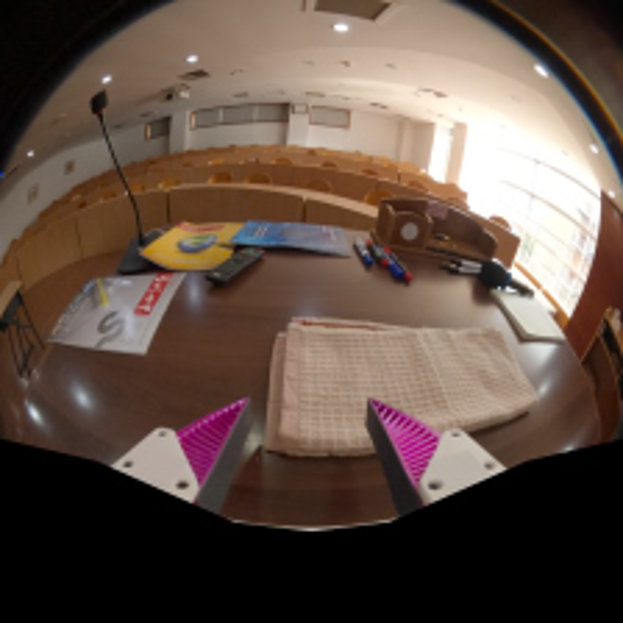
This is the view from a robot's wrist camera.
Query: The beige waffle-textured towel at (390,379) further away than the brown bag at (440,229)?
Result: no
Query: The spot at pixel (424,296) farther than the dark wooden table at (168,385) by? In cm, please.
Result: 20.7 cm behind.
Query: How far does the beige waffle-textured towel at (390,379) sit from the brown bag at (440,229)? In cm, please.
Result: Around 63.4 cm, point to point.
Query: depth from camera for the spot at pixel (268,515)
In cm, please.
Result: That's 14.7 cm.
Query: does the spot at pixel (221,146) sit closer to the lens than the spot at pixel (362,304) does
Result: no
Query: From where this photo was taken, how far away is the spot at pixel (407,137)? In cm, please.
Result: I'd estimate 528.0 cm.
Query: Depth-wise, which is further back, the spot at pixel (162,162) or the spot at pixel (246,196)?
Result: Probably the spot at pixel (162,162).
